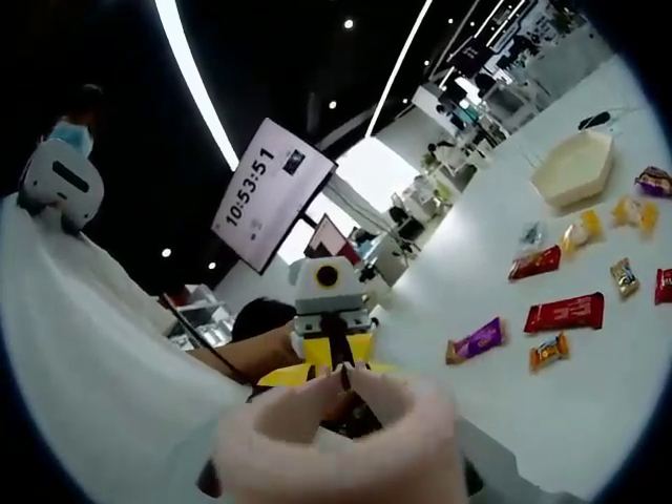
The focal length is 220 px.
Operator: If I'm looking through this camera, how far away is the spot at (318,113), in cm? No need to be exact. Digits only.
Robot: 331
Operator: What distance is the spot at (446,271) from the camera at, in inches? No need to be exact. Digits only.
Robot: 18
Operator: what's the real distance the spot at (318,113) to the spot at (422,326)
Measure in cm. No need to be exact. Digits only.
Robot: 404
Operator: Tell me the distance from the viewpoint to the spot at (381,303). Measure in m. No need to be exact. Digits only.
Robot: 0.64
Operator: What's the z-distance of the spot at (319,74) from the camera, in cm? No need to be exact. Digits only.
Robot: 240
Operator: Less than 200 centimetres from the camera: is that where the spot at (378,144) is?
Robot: no
